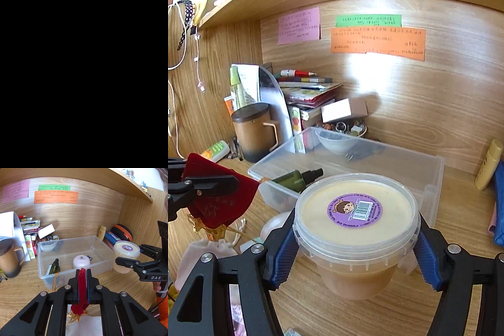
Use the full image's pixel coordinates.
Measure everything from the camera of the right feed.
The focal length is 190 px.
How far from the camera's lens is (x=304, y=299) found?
18.0cm

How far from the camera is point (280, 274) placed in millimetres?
73

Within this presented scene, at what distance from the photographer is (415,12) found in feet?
0.738

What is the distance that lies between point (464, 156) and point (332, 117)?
293 millimetres

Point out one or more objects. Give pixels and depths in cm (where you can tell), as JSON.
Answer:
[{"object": "bin", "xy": [431, 176], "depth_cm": 28.0}, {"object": "white cloth bag", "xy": [190, 257]}, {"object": "pouch", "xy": [219, 203], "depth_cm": 15.6}, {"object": "yellow tube", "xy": [487, 165], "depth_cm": 25.8}]

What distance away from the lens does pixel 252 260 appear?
0.070m

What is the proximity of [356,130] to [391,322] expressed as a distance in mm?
342

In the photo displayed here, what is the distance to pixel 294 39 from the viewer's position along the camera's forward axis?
0.395m

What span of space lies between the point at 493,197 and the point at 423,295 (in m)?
0.252

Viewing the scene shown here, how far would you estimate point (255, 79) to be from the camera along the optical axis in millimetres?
294

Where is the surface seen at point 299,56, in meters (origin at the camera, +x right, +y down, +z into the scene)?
(-0.104, -0.292, 0.423)

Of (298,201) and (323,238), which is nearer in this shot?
(323,238)

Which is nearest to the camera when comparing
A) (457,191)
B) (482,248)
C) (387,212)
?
(387,212)

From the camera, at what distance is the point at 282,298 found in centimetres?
17.9

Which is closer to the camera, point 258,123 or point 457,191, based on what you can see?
point 457,191

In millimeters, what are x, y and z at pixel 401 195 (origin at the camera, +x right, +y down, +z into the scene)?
(38, 16, 103)

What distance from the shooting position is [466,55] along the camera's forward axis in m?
0.222

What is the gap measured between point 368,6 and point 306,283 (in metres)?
0.477
